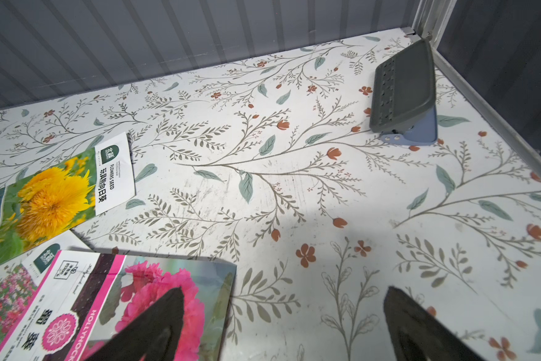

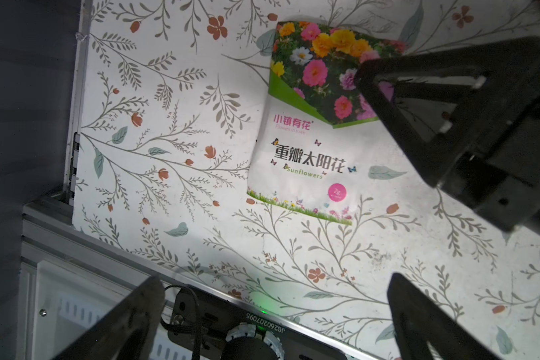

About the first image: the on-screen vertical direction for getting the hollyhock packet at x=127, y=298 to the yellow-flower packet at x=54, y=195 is up
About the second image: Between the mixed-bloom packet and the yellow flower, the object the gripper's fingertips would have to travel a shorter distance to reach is the mixed-bloom packet.
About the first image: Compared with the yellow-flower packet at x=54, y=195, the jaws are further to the right in the image.
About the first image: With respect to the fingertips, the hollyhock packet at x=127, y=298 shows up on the left side of the frame.
